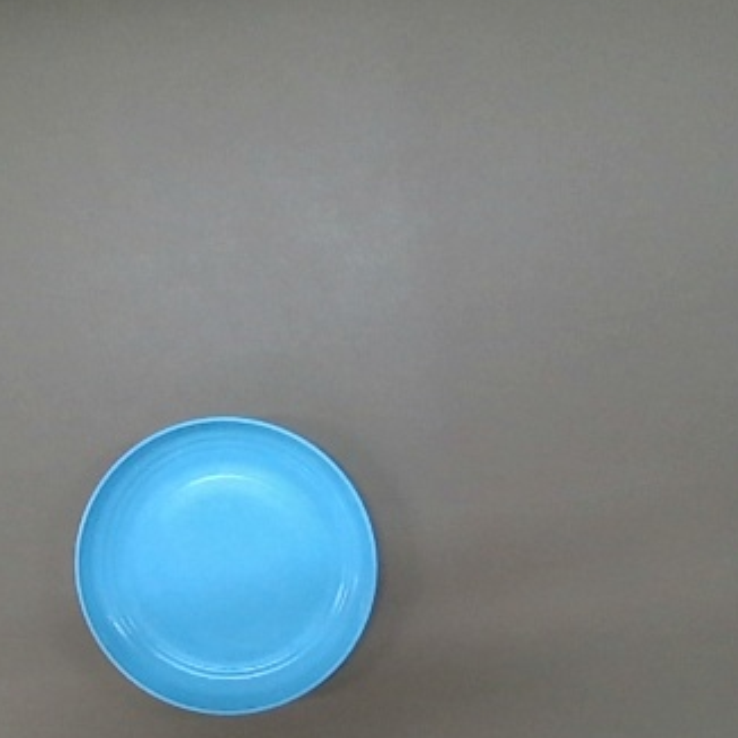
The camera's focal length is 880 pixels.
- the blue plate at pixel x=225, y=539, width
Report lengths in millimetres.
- Around 197 mm, I'd say.
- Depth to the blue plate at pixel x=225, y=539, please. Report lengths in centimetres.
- The camera is 58.9 cm from the blue plate at pixel x=225, y=539.
